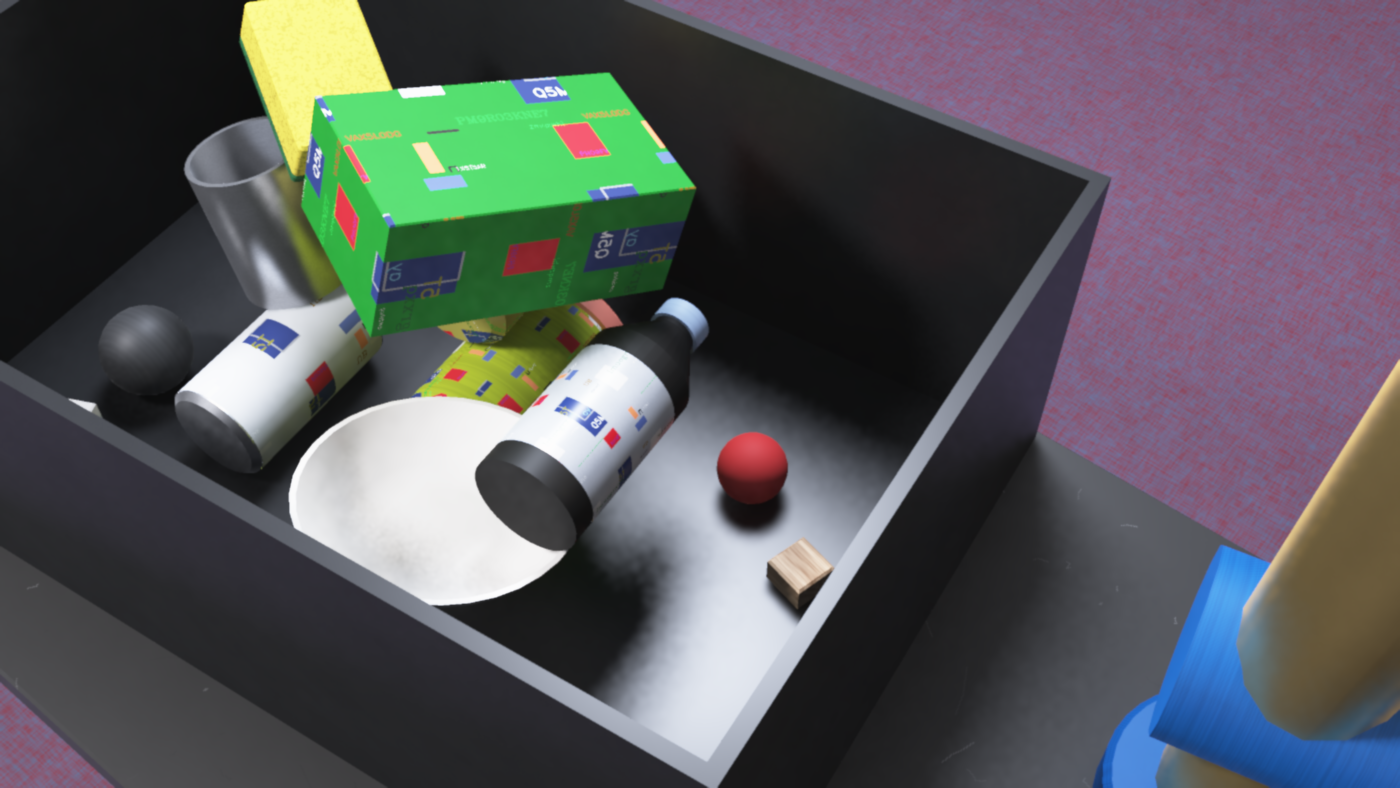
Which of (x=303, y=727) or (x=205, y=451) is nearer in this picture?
(x=303, y=727)

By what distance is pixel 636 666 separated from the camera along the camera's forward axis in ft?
2.817

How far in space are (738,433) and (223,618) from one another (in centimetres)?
33.9

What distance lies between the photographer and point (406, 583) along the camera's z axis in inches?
31.18

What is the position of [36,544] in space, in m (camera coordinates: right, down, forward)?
(-0.373, 0.085, 0.863)

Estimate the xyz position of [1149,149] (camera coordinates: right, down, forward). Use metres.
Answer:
(0.735, -0.400, 2.511)

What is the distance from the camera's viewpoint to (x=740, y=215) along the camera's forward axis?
96.4 centimetres

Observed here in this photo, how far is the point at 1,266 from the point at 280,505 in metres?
0.236

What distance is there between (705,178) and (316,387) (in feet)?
0.889

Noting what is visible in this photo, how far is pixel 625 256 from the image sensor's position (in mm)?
802

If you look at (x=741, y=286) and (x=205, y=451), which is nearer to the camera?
(x=205, y=451)

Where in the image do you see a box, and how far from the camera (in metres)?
[490, 198], 0.738 metres

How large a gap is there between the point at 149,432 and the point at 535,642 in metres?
0.292

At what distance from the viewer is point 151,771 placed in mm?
819

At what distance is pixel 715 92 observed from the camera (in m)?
0.901

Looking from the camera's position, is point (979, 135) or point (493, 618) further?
point (493, 618)

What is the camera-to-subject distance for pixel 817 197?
3.002ft

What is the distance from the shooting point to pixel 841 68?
2635 mm

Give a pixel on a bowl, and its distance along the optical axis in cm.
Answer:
(416,500), 83.7 cm
